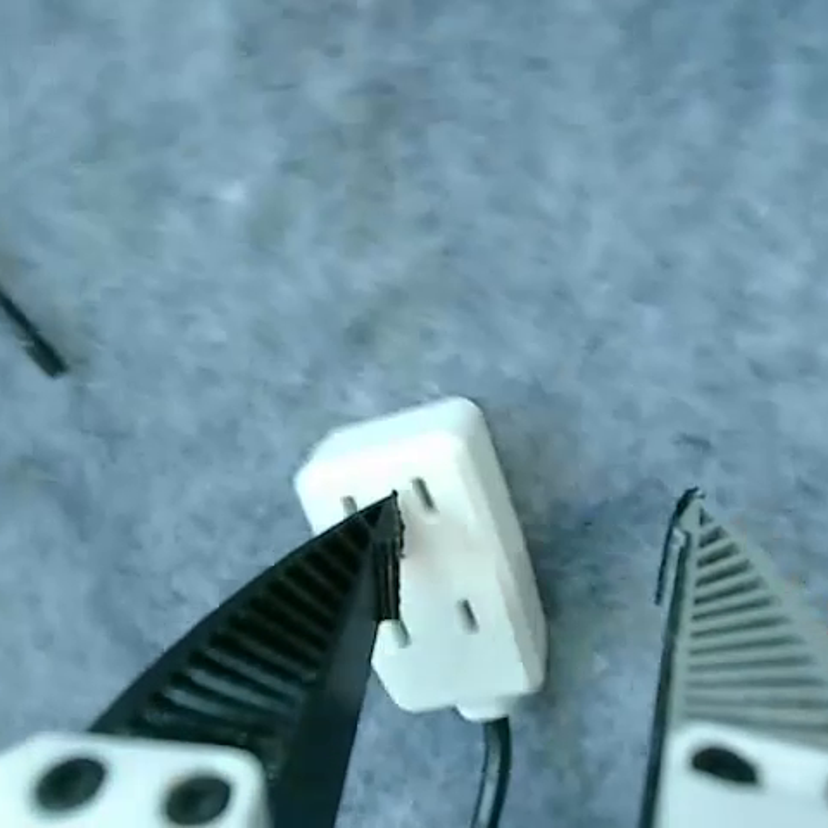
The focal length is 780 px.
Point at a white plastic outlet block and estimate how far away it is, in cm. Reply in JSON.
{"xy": [449, 537], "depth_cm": 12.6}
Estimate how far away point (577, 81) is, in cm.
11.5
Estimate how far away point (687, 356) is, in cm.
12.5
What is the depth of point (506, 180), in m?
0.121
